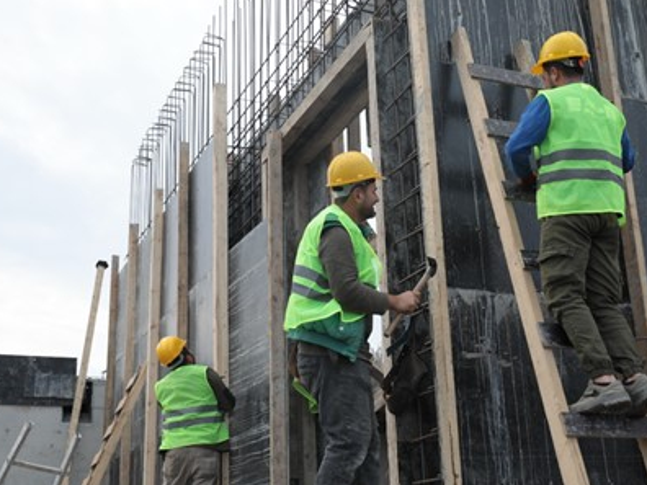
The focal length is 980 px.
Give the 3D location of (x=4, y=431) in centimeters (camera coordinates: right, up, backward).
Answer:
(-383, -228, -1174)

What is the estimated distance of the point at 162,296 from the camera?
952 centimetres

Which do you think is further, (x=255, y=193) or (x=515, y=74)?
(x=255, y=193)

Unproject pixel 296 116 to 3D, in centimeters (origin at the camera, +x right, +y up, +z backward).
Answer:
(-20, 93, -722)

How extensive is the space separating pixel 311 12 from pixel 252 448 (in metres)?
3.35

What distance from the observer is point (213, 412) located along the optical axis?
739 cm

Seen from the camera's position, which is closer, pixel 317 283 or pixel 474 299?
pixel 317 283

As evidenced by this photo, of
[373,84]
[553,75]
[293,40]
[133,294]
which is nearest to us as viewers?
[553,75]

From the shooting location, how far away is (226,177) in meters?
8.00

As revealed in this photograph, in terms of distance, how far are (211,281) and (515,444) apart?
388 centimetres

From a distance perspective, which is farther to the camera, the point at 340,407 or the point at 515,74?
the point at 515,74

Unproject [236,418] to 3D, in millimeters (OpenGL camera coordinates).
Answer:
(-690, -1393, -7698)

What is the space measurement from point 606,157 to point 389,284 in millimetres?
1543

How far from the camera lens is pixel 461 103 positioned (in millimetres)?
5326

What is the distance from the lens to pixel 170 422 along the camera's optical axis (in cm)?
740

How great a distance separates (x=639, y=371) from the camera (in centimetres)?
398

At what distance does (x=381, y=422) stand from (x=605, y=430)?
371 centimetres

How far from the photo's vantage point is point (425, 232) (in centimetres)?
505

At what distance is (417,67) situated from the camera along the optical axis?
523cm

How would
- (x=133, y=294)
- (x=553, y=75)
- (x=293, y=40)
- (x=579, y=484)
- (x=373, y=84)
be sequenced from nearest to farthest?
(x=579, y=484) → (x=553, y=75) → (x=373, y=84) → (x=293, y=40) → (x=133, y=294)

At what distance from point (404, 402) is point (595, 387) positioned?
4.55ft

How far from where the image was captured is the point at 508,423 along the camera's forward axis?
4866mm

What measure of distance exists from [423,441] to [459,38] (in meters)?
2.16
